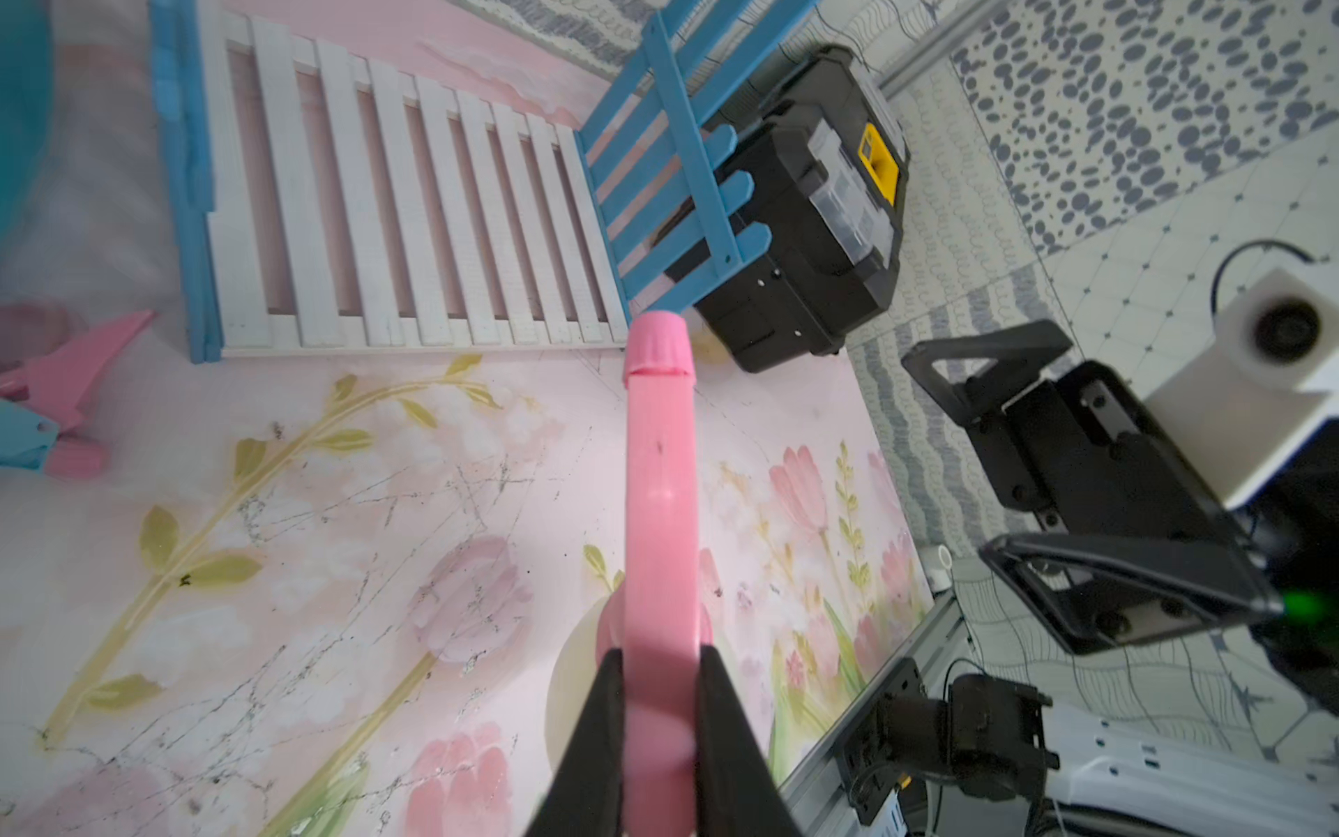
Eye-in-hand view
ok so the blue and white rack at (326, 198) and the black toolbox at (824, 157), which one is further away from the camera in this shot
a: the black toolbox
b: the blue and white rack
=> a
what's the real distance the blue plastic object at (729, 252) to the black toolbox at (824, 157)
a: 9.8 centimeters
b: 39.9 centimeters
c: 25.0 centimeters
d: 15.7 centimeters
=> d
